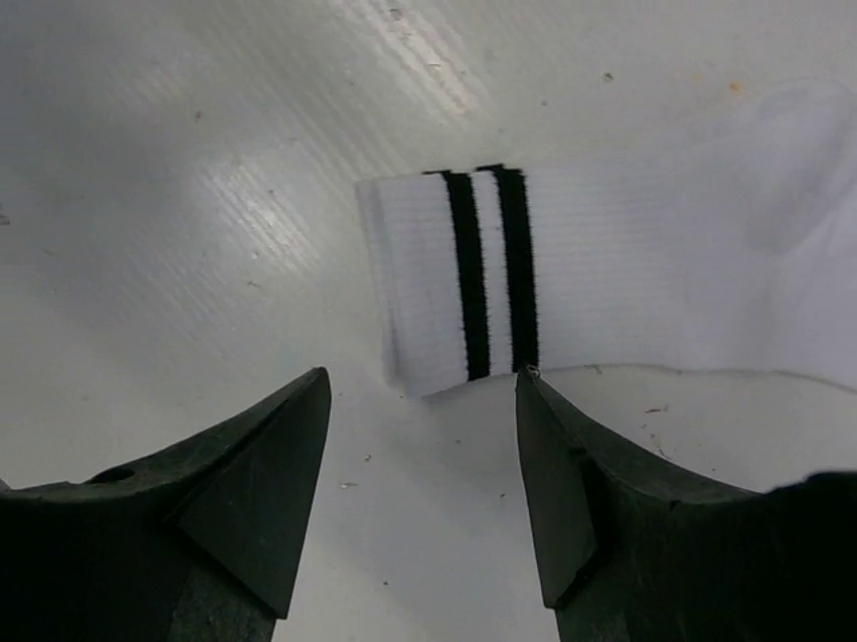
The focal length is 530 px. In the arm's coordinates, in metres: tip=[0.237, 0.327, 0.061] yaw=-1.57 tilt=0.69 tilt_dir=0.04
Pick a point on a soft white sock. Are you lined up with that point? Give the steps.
Soft white sock: at (698, 248)
Spot straight below the gripper: (430, 342)
Offset right in the picture ≈ 0.097 m
Offset up in the picture ≈ 0.035 m
Picture right, in the arm's axes = (cos(yaw), sin(yaw)) = (cos(-1.57), sin(-1.57)) = (0.001, -1.000)
Picture up, in the arm's axes = (-sin(yaw), cos(yaw)) = (1.000, 0.001)
Move = offset right × picture right + offset up × picture up = 0.097 × (0.001, -1.000) + 0.035 × (1.000, 0.001) = (0.035, -0.097) m
Goal = tip + move = (0.237, 0.327) + (0.035, -0.097) = (0.272, 0.230) m
Distance to move = √(0.035² + (-0.097)²) = 0.103 m
Lined up (within 0.02 m)? 0.103 ≥ 0.02, so no
